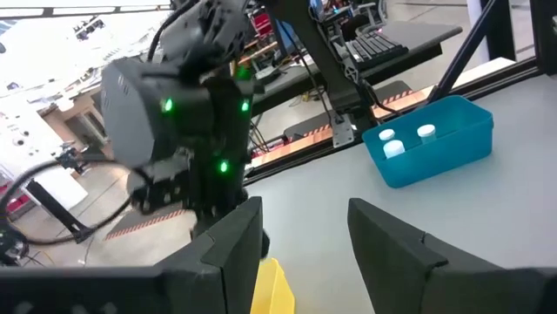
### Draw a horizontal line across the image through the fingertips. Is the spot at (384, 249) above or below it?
below

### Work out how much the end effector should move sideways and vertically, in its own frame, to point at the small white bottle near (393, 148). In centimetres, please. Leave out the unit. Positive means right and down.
18.1, 9.0

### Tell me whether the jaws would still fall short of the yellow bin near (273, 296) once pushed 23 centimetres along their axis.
no

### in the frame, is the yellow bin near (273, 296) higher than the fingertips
no

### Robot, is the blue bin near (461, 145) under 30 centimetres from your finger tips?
no

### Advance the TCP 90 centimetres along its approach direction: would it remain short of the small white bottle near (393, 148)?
no

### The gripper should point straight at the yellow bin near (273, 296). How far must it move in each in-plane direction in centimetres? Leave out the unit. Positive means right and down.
-2.0, 22.4

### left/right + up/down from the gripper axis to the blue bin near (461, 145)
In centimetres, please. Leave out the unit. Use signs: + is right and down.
27.7, 7.5

